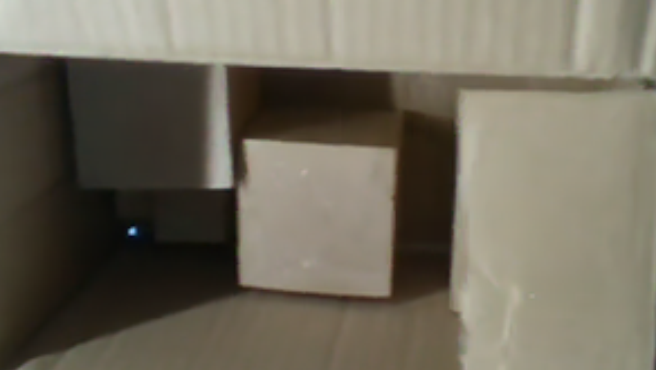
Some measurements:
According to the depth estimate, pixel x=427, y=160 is 42.0 centimeters from the camera.
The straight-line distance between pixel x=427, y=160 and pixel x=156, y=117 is 11.8 centimeters.
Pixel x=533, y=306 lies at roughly 29.3 centimeters from the camera.
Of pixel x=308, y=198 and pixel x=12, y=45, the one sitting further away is pixel x=308, y=198.
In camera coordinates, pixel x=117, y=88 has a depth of 36.1 centimeters.
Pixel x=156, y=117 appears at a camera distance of 36.3 centimeters.
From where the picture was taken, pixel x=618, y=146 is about 27.4 centimeters away.
